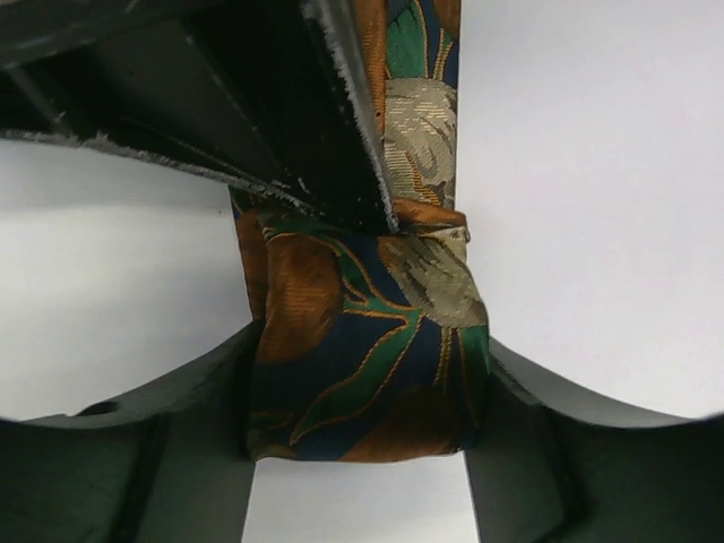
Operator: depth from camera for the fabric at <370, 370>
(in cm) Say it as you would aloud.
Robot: ten centimetres
